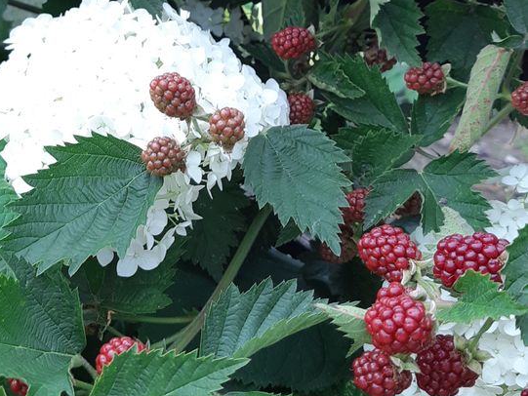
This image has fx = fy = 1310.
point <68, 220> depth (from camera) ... 49.0 centimeters
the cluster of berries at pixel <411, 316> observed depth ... 41.2 centimeters
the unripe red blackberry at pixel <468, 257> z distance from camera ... 43.1 centimeters
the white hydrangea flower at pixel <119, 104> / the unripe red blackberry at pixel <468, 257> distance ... 16.3 centimeters
